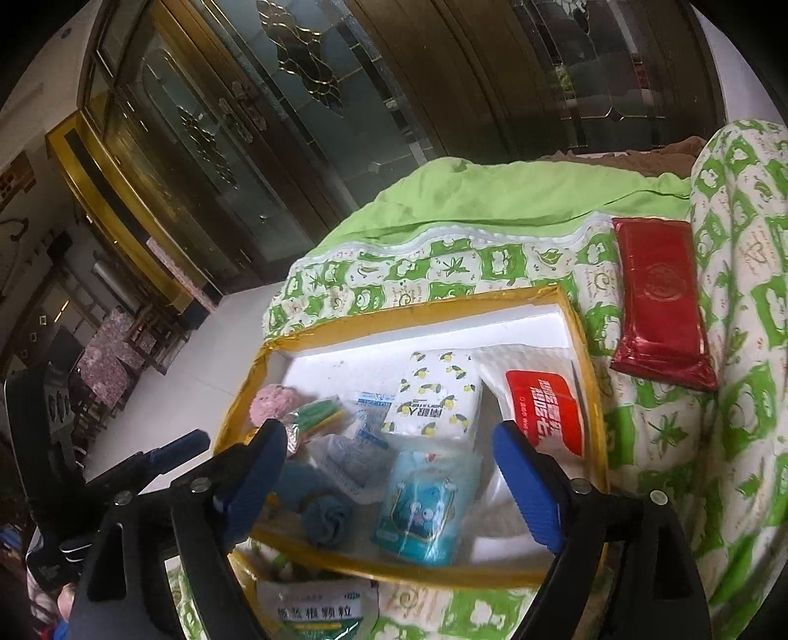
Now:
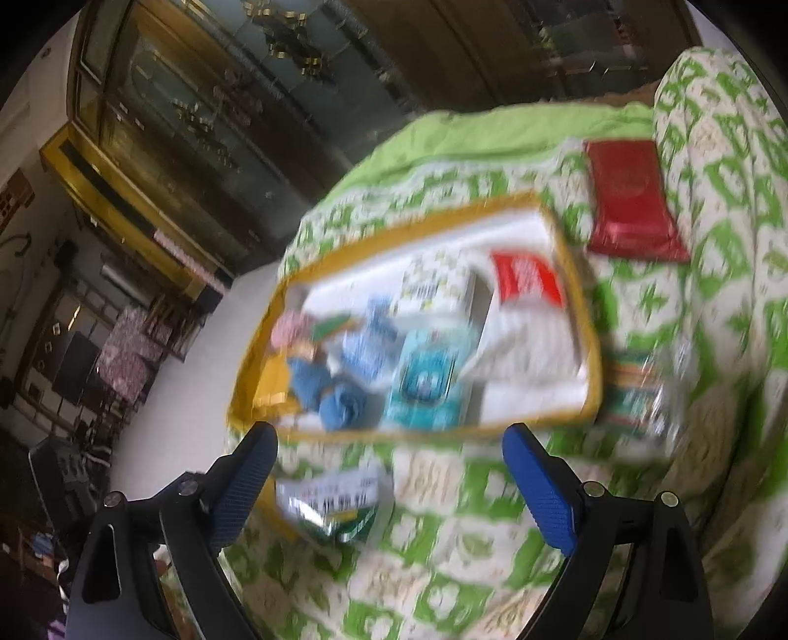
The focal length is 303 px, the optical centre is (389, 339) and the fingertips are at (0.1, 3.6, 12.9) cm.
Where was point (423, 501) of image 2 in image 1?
[408, 616]
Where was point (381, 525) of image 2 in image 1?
[365, 632]
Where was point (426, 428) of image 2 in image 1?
[417, 560]
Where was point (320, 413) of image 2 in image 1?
[304, 519]
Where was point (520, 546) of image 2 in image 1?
out of view
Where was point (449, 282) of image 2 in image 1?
[456, 403]
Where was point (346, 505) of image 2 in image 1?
[330, 616]
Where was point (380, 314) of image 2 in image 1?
[373, 423]
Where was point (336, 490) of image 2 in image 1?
[320, 600]
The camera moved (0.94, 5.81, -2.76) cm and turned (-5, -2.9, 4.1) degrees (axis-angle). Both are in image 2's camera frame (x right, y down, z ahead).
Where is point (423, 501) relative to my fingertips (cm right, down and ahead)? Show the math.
Match in image 1: (408, 616)
Lens distortion: too large to triangulate
Depth ≈ 17.0 cm
Right of the camera ≈ 2.1 cm
Down from the camera ≈ 10.1 cm
Offset = (right, down, depth) - fingertips = (2.1, 10.1, 17.0) - (0.1, 3.6, 12.9) = (2.0, 6.5, 4.1) cm
Between the fingers? no
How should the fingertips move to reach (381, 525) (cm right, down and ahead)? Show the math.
Match in image 1: (365, 632)
Lens distortion: too large to triangulate
Depth ≈ 17.1 cm
Right of the camera ≈ -0.5 cm
Down from the camera ≈ 12.1 cm
Offset = (right, down, depth) - fingertips = (-0.5, 12.1, 17.1) - (0.1, 3.6, 12.9) = (-0.6, 8.5, 4.2) cm
Between the fingers? no
